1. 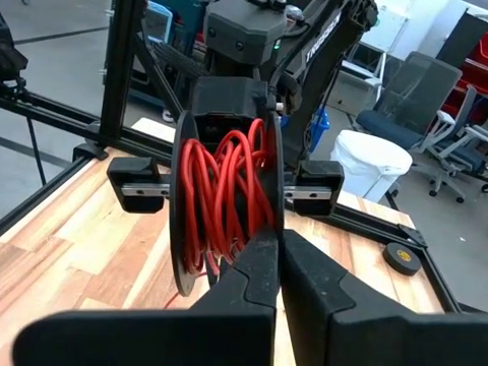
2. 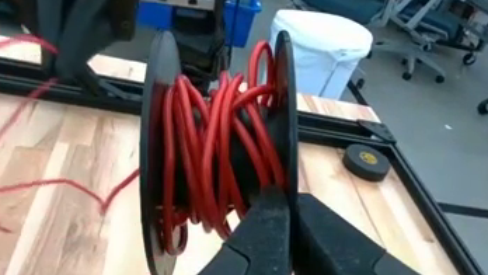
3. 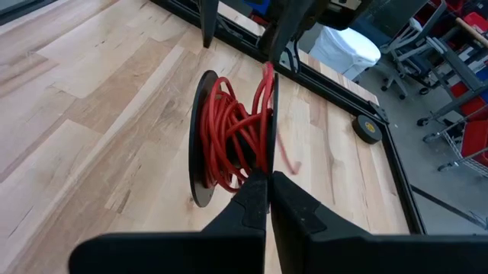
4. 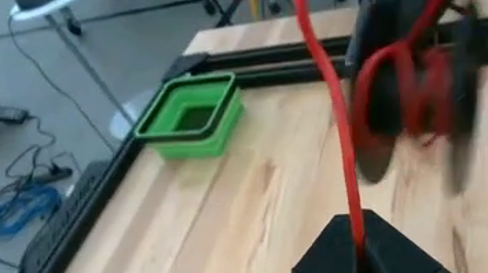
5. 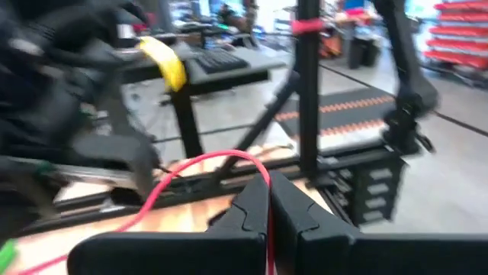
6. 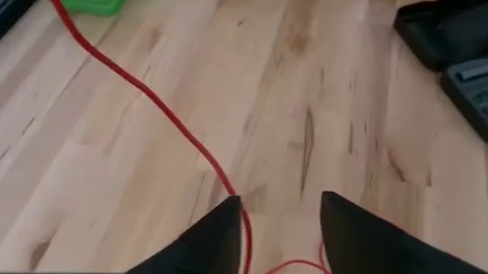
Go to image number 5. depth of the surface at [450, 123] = 89.1 inches
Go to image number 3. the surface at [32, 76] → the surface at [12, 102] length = 1.8 inches
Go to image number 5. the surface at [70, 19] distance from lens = 6.6 inches
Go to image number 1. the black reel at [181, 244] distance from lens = 4.7 inches
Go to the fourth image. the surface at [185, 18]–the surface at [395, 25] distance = 107.1 inches
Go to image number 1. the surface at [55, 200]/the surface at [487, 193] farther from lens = The surface at [487, 193]
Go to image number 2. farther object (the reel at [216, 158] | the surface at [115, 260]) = The surface at [115, 260]
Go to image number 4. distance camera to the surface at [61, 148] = 89.0 inches
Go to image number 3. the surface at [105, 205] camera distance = 10.0 inches
